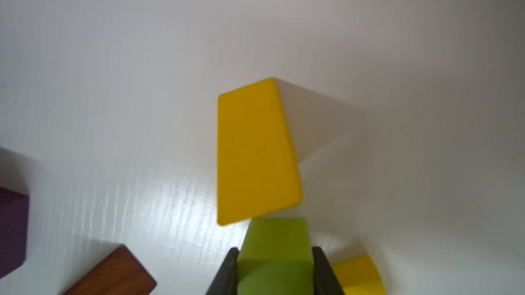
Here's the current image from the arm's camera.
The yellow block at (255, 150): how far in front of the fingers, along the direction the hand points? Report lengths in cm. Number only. 0.9
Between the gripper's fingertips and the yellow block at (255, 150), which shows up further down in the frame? The gripper's fingertips.
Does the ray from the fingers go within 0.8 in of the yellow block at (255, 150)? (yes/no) No.
